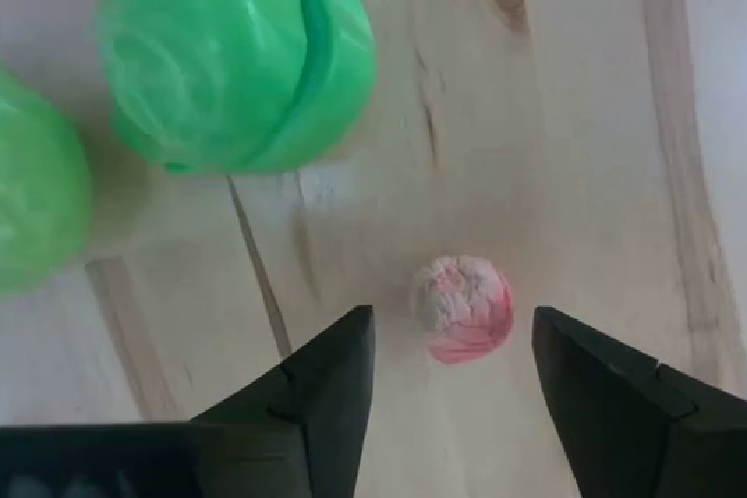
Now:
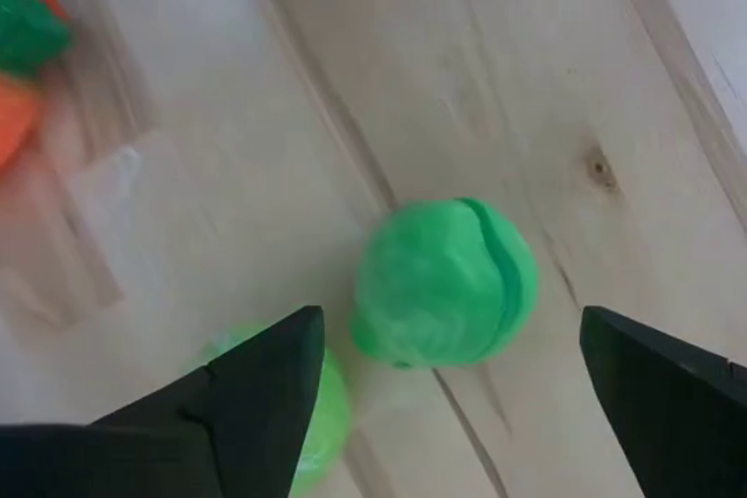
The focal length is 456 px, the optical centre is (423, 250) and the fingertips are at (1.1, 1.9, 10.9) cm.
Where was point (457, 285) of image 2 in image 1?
[238, 32]
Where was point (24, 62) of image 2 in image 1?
out of view
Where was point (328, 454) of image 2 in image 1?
[10, 246]
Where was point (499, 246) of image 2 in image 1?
[317, 2]
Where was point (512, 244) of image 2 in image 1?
[338, 5]
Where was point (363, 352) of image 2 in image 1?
[126, 145]
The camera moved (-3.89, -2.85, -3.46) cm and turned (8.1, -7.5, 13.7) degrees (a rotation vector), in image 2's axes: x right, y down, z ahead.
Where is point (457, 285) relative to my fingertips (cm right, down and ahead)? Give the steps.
Match in image 1: (238, 32)
Lens distortion: small
Corrected for the turn = (238, 32) rotated by (-8.1, 7.5, -13.7) degrees = (277, 152)
Parallax in x = 277 − 457 = -180 px
Pixels from centre = 277 − 423 = -146 px
Depth = (focal length × move right − pixels from centre × move ahead) ÷ parallax = (456 × (-3.89) − (-146) × (-3.46)) ÷ (-180) = (-1773.84 − 505.16) ÷ (-180) = -2279 ÷ (-180) = 12.7 cm
Right of the camera = (x − centre x) × depth ÷ focal length = (457 − 423) × 12.7 ÷ 456 = 0.9 cm
Down from the camera = (y − centre y) × depth ÷ focal length = (285 − 250) × 12.7 ÷ 456 = 1.0 cm
From the fingertips = (right, down, depth) − fingertips = (0.9, 1.0, 12.7) − (1.1, 1.9, 10.9) = (-0.2, -0.9, 1.8) cm
If I closed now, would that point be between the fingertips? no
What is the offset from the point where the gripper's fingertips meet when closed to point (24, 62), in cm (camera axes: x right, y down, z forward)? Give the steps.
Match in image 1: out of view, so can't triangulate
Depth by eye ≈ 14.3 cm
Right of the camera ≈ -12.7 cm
Down from the camera ≈ -6.0 cm
From the fingertips = (right, down, depth) − fingertips = (-12.7, -6.0, 14.3) − (1.1, 1.9, 10.9) = (-13.8, -7.9, 3.4) cm
If I closed now, would that point be between the fingertips? no
